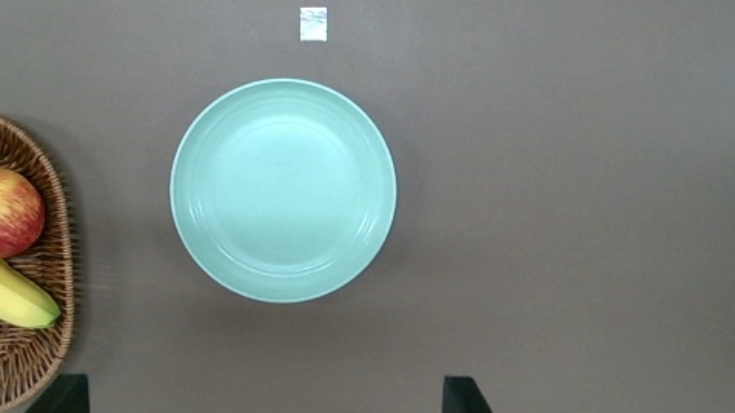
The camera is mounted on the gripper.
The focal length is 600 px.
**Would 790 millimeters of travel straight ahead put the fingertips short of the small white tag?**
No

**where is the plate @ (284, 190) relative to the small white tag @ (313, 23) in camera left/right, up/down, forward/back terms? Use millimetres.**
left 26 / down 150 / forward 8

